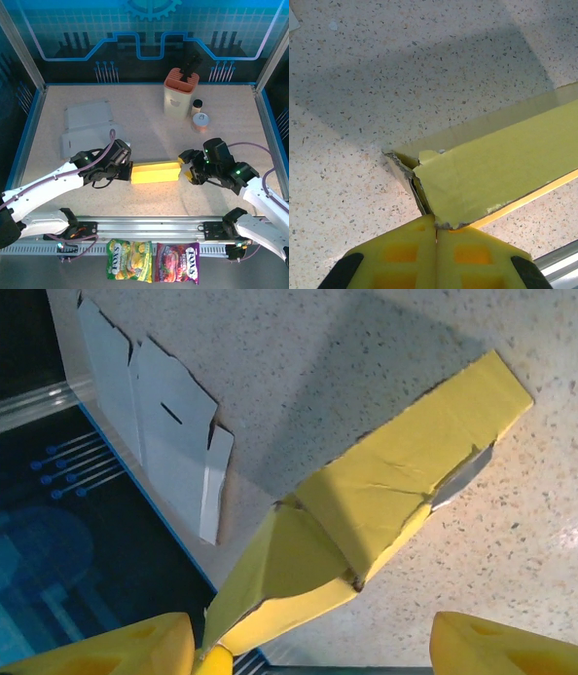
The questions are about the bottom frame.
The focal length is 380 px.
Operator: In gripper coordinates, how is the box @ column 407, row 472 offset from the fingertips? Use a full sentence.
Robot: I can touch the box @ column 407, row 472 with my fingertips by moving 32 millimetres to the right, 22 millimetres up and 47 millimetres forward.
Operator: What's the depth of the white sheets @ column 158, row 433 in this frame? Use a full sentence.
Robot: The range from the camera to the white sheets @ column 158, row 433 is 477 millimetres.
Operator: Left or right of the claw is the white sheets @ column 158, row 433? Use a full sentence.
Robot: To center on the white sheets @ column 158, row 433, the arm must translate left.
